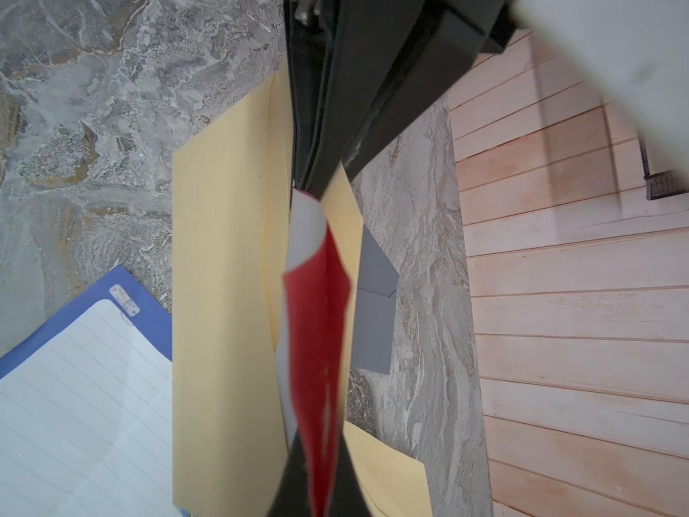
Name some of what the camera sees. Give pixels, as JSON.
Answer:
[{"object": "envelope", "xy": [224, 291]}, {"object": "folded letter paper", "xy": [316, 313]}]

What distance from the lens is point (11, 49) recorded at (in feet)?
0.562

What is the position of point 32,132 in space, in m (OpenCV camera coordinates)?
(-0.208, -0.079, 0.174)

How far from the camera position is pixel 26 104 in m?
0.173

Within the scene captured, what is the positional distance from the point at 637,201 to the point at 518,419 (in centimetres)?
38.1

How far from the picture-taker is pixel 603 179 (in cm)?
50.9

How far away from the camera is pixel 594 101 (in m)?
0.527

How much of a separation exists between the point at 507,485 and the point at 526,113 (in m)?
0.646

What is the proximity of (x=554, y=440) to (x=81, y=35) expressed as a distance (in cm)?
76.7

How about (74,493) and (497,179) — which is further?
(497,179)

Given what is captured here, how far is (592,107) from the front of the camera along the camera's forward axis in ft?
1.732

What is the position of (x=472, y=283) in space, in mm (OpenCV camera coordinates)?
(261, 48, 623)

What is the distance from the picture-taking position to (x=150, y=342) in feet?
0.673

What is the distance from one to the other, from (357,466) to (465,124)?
2.153 ft

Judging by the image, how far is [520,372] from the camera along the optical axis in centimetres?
55.4

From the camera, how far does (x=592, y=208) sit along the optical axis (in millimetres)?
515

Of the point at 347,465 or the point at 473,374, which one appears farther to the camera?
the point at 473,374

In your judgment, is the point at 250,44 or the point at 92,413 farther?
the point at 250,44
